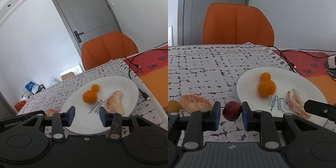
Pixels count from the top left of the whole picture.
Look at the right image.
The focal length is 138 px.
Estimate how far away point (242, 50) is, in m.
0.524
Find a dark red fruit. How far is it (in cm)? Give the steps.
Position in the image: (232, 111)
Edges: (227, 120), (236, 102)
Size in the image = sqrt((236 - 227)^2 + (120 - 102)^2) = 20 px
Real size ≈ 2.1 cm
Depth = focal length * real size / size in the image = 138 * 2.1 / 20 = 14.5 cm
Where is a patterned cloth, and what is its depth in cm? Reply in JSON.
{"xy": [177, 74], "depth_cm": 32.5}
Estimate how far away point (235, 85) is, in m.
0.328
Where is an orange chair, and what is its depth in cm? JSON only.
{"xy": [237, 26], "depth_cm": 81.9}
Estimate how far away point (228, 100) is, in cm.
28.0
